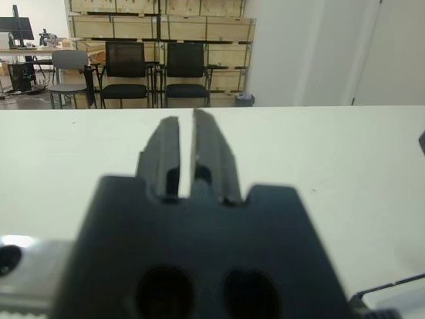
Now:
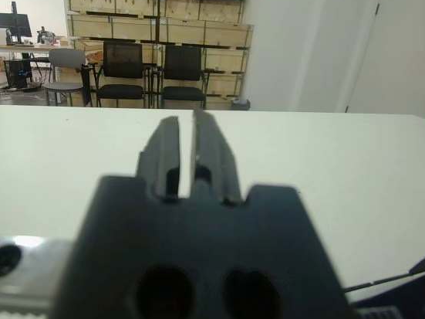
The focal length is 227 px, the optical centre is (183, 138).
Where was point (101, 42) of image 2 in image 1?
[103, 43]
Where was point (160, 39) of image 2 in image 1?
[162, 37]
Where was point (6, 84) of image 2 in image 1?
[11, 88]
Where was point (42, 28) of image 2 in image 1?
[43, 30]
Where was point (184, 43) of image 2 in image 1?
[186, 40]
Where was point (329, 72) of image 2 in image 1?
[334, 63]
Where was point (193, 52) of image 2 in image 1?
[196, 48]
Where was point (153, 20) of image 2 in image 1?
[154, 18]
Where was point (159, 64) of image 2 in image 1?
[161, 62]
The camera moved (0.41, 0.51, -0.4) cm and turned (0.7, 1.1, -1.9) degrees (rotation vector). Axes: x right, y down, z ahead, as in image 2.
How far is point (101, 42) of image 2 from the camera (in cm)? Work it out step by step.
In image 1: (103, 43)
Lens distortion: small
Corrected for the turn = (103, 43) rotated by (-0.7, -1.1, 1.9) degrees = (102, 43)
Disparity in x = 102 - 101 = 1 px, too small to triangulate
Depth by eye ≈ 289.7 cm
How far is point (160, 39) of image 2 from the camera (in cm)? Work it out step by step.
In image 1: (162, 37)
Lens distortion: small
Corrected for the turn = (162, 37) rotated by (-0.7, -1.1, 1.9) degrees = (161, 39)
Disparity in x = 161 - 160 = 1 px, too small to triangulate
Depth by eye ≈ 282.2 cm
